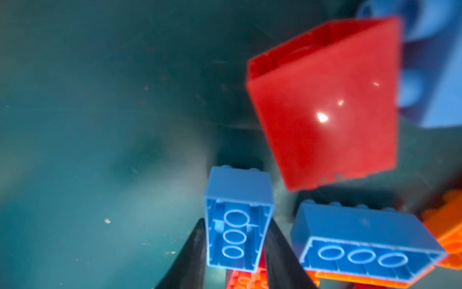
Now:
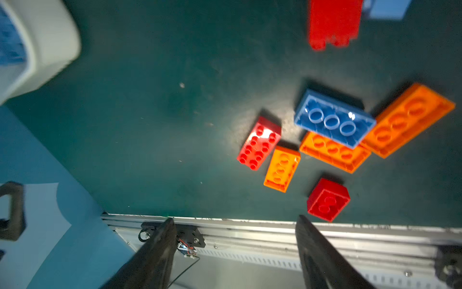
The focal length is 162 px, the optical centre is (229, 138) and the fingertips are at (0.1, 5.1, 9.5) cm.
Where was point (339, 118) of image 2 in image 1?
[374, 251]
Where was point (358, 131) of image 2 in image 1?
[414, 262]
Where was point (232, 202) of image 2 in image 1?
out of view
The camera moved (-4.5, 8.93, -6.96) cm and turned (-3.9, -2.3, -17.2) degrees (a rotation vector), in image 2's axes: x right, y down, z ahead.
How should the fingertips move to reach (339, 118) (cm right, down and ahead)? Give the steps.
In image 1: (374, 251)
Lens distortion: small
Without the rotation = (374, 251) rotated by (3.9, 2.3, 17.2) degrees = (340, 276)
Shift in y = 276 - 118 = 158 px
Pixels from centre = 276 - 138 = 138 px
Depth = (focal length × move down - pixels from centre × move ahead) / shift = (162 × 8.93 - 138 × (-6.96)) / 158 = (1446.66 - (-960.48)) / 158 = 2407.14 / 158 = 15.2 cm
Right of the camera = (x - centre x) × depth / focal length = (339 - 229) × 15.2 / 162 = 10.3 cm
Down from the camera = (y - centre y) × depth / focal length = (118 - 138) × 15.2 / 162 = -1.9 cm
From the fingertips = (right, down, depth) - fingertips = (10.3, -1.9, 15.2) - (0.1, 5.1, 9.5) = (10.2, -7.0, 5.7) cm
Is that point where the fingertips would close? no
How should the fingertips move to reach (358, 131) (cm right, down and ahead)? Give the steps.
In image 1: (414, 262)
Lens distortion: small
Without the rotation = (414, 262) rotated by (3.9, 2.3, 17.2) degrees = (374, 298)
Shift in y = 298 - 131 = 167 px
Pixels from centre = 298 - 138 = 160 px
Depth = (focal length × move down - pixels from centre × move ahead) / shift = (162 × 8.93 - 160 × (-6.96)) / 167 = (1446.66 - (-1113.6)) / 167 = 2560.26 / 167 = 15.3 cm
Right of the camera = (x - centre x) × depth / focal length = (358 - 229) × 15.3 / 162 = 12.2 cm
Down from the camera = (y - centre y) × depth / focal length = (131 - 138) × 15.3 / 162 = -0.7 cm
From the fingertips = (right, down, depth) - fingertips = (12.2, -0.7, 15.3) - (0.1, 5.1, 9.5) = (12.1, -5.8, 5.8) cm
Is that point where the fingertips would close? no
